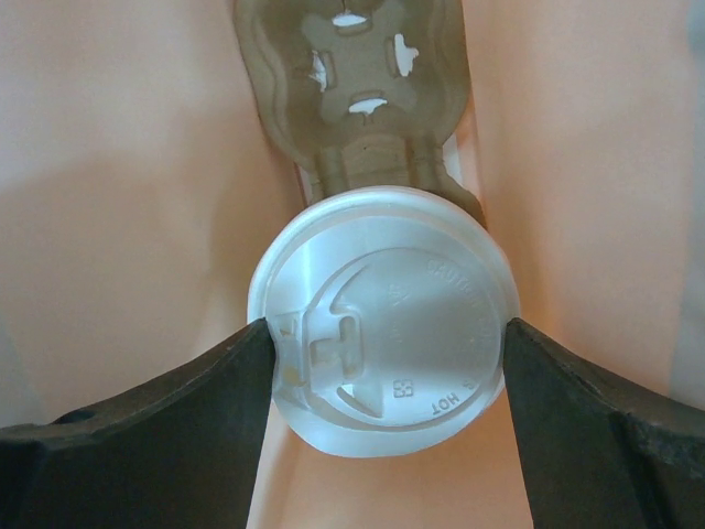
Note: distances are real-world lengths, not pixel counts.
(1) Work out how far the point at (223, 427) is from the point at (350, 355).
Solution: 4.6 cm
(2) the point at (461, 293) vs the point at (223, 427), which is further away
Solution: the point at (461, 293)
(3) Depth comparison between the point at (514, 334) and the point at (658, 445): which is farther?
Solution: the point at (514, 334)
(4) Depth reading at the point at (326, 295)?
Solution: 13.6 cm
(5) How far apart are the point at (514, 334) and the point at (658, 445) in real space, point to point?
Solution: 7.2 cm
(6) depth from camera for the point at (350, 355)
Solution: 14.0 cm
